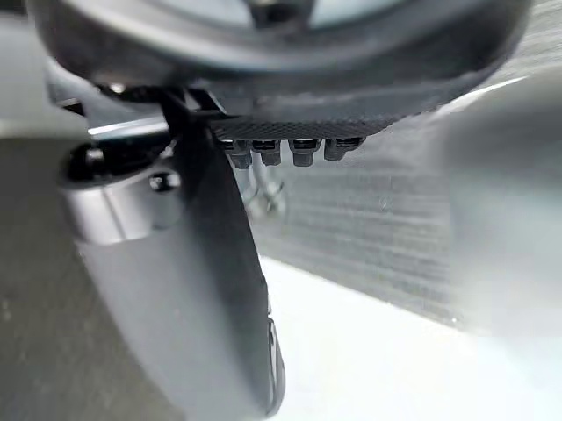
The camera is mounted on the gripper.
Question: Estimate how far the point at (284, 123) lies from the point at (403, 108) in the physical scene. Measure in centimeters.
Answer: roughly 3.1 centimetres

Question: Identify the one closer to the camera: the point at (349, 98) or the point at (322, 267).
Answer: the point at (349, 98)

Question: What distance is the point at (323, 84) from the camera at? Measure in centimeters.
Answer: roughly 5.3 centimetres

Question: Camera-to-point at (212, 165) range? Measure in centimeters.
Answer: roughly 6.4 centimetres

